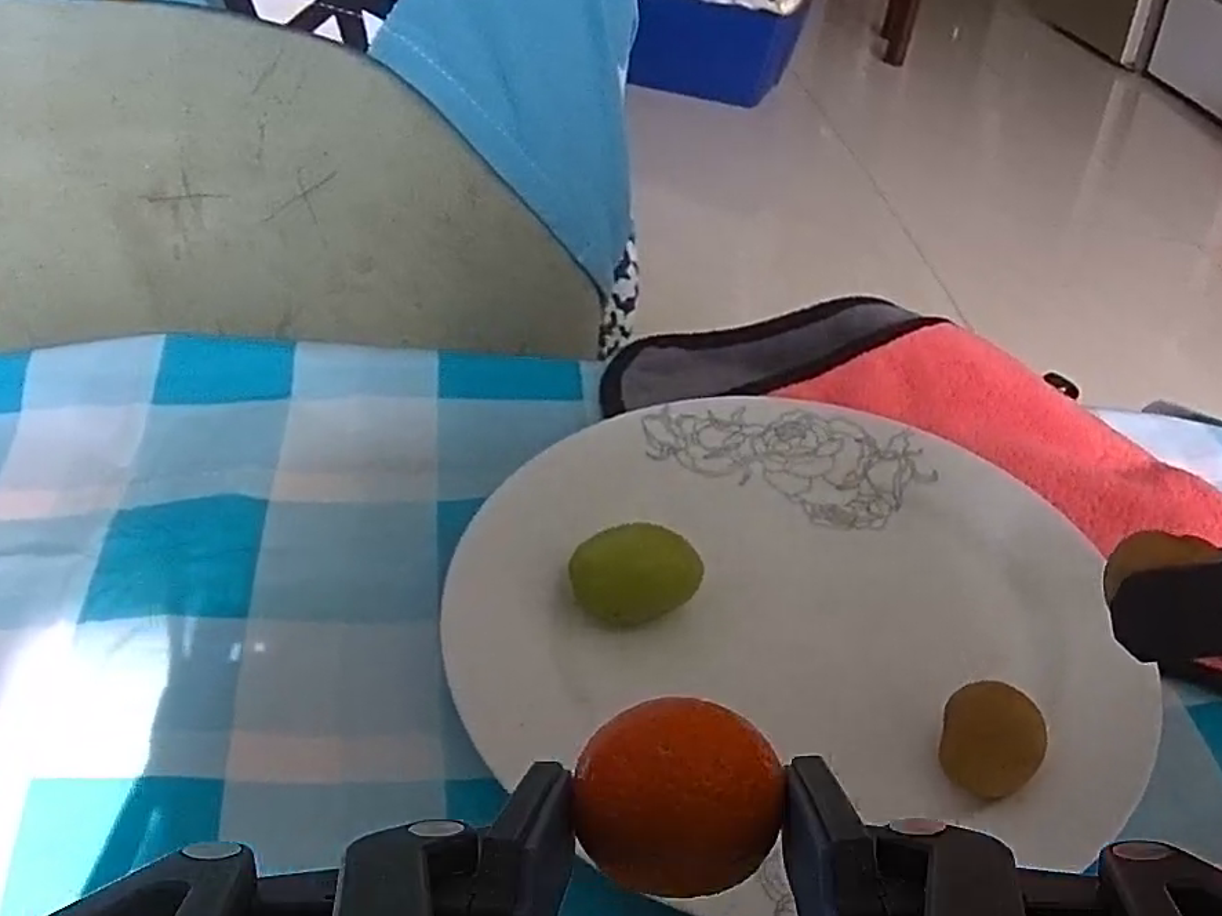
Question: Reading the photo left to right like a line of English text, do you come to the plate at (879, 570) after or before the photo's centre?
Answer: after

Question: If the robot grabbed at the view's centre and missed the cloth at (105, 607), which way should the next attempt move, right or left?
Answer: left

Question: If a grayscale depth render shows close things white and distant things black, which would be whiter, the small orange at (680, 788) or the green fruit at (633, 575)?
Answer: the small orange

Question: Reading the image from its top edge downward, does the small orange at (680, 788) come before the green fruit at (633, 575)?
Answer: no

